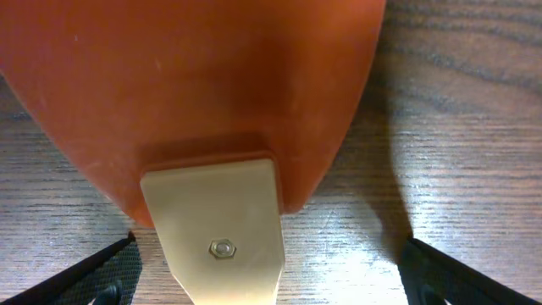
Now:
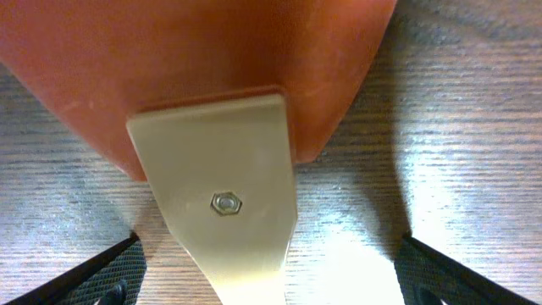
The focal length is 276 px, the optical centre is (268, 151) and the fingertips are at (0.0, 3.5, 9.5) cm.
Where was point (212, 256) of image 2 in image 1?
[209, 291]
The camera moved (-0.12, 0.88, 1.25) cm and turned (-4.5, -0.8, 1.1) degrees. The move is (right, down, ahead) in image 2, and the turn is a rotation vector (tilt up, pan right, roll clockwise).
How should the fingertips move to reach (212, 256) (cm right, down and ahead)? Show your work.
In image 1: (209, 291)
Lens distortion: small
With the camera's turn undone = (209, 291) rotated by (4.5, 0.8, -1.1) degrees = (217, 265)
Shift in y = 265 - 256 = 9 px, too small to triangulate
Estimated depth: about 7.5 cm
Right of the camera = (x - centre x) * depth / focal length = (212 - 268) * 7.5 / 276 = -1.5 cm
Down from the camera = (y - centre y) * depth / focal length = (256 - 151) * 7.5 / 276 = 2.9 cm
Offset = (right, down, depth) - fingertips = (-1.5, 2.9, 7.5) - (0.0, 3.5, 9.5) = (-1.5, -0.6, -2.0) cm
If I closed now, would that point be between the fingertips? maybe
